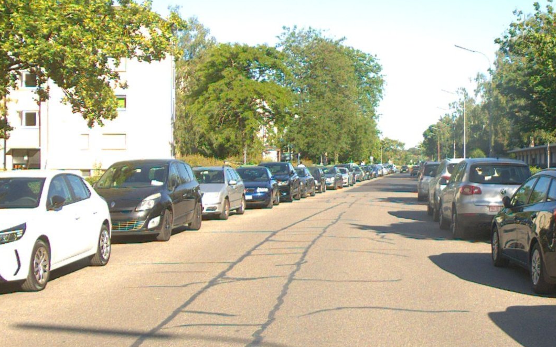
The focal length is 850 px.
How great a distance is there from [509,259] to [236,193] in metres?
13.3

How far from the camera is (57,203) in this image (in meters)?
11.4

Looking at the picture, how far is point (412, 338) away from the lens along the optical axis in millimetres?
7650

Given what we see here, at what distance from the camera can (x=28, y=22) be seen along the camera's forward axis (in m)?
25.6

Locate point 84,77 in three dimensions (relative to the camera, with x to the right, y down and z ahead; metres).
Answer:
(-5.96, -2.84, 26.71)

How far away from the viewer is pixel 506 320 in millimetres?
8591

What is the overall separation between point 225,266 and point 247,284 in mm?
2129

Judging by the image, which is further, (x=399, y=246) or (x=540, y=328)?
(x=399, y=246)

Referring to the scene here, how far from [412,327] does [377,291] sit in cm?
224

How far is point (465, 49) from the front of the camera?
180ft

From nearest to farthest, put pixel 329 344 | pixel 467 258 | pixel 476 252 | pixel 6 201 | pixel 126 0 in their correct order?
pixel 329 344 → pixel 6 201 → pixel 467 258 → pixel 476 252 → pixel 126 0

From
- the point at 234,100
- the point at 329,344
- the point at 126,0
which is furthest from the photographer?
the point at 234,100

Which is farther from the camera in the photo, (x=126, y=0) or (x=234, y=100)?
(x=234, y=100)

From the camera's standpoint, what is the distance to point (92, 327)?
8.52 metres

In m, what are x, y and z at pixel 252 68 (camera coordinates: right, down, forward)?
(-2.12, -8.19, 69.36)

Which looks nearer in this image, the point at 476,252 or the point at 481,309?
the point at 481,309

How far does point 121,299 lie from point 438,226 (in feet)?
40.9

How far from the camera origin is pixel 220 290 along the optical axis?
10.6m

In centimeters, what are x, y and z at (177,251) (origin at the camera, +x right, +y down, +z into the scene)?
(-185, 137, 1589)

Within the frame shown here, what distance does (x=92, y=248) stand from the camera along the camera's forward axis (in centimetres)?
1254

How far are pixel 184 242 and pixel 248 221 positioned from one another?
613 centimetres

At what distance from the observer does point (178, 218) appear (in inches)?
708

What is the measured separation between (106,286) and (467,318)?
516 centimetres
